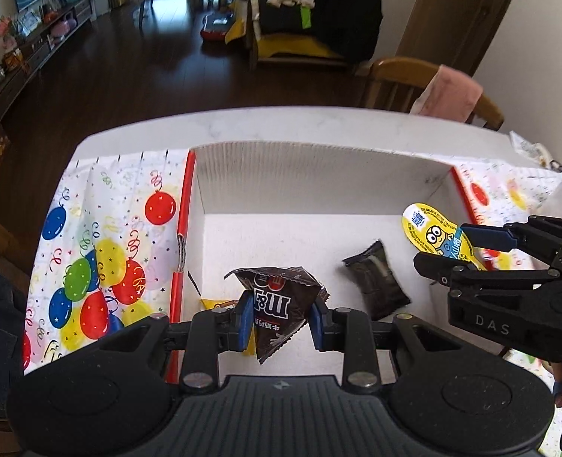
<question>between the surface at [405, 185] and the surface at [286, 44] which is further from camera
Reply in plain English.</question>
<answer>The surface at [286, 44] is further away.</answer>
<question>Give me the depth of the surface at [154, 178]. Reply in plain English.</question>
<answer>Estimated at 34.1 cm.</answer>
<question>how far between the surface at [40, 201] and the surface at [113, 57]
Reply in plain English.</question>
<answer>Just about 158.1 cm.</answer>
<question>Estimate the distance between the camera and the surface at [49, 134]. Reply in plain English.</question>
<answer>It's roughly 131.9 cm from the lens.</answer>
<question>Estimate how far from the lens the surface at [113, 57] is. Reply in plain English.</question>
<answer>I'd say 183.1 cm.</answer>
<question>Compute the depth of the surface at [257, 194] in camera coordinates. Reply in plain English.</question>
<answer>Looks like 29.9 cm.</answer>
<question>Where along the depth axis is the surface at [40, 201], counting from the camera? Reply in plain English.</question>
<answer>The depth is 108.9 cm.</answer>
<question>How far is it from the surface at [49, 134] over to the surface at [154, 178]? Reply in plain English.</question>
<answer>Best guess: 178.3 cm.</answer>
